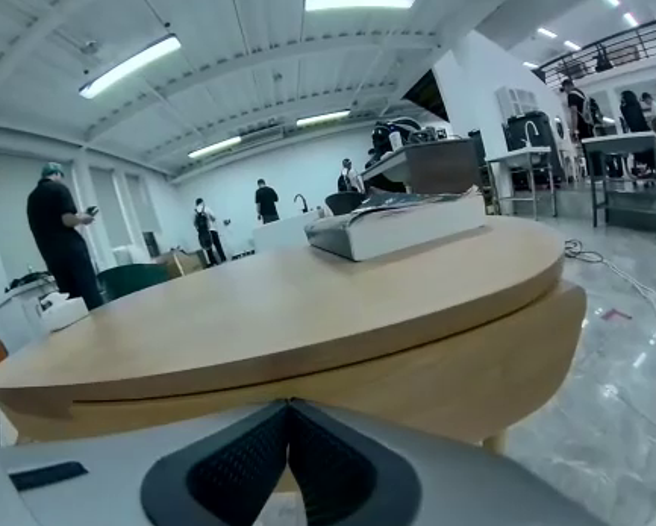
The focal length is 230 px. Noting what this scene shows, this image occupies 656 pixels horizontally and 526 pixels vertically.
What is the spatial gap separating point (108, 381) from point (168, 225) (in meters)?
5.417

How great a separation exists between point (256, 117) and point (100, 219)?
3286 mm

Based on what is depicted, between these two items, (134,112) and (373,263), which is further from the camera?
(134,112)

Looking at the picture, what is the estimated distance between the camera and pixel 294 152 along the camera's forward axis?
471.9cm

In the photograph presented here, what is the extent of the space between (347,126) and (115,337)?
5.734 m

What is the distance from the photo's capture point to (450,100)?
3.330m

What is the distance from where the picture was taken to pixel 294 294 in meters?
0.168

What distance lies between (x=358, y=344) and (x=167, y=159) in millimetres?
5526

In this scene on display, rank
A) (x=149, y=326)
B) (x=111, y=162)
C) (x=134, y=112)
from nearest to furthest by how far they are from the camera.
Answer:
(x=149, y=326) → (x=134, y=112) → (x=111, y=162)

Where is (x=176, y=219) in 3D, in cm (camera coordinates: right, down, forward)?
(-329.3, -104.4, 433.5)

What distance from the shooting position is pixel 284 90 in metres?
3.516

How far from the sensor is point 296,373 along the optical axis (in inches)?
3.69

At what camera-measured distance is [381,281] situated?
154mm

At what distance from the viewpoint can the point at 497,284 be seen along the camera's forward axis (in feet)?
0.356

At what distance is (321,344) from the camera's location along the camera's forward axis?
9.4 cm

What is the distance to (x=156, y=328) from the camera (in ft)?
0.525

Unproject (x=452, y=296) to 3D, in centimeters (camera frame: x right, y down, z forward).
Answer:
(6.3, 1.6, 10.9)

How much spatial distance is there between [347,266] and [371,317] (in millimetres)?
111

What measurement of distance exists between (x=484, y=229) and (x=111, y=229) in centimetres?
445.8

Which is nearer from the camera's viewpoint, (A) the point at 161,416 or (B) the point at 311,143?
(A) the point at 161,416

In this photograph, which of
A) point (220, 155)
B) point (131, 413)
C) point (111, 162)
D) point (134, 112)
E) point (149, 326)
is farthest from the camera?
point (220, 155)

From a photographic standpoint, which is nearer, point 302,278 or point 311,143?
point 302,278

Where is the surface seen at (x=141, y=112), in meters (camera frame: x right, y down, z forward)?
(-2.448, -2.173, 2.239)
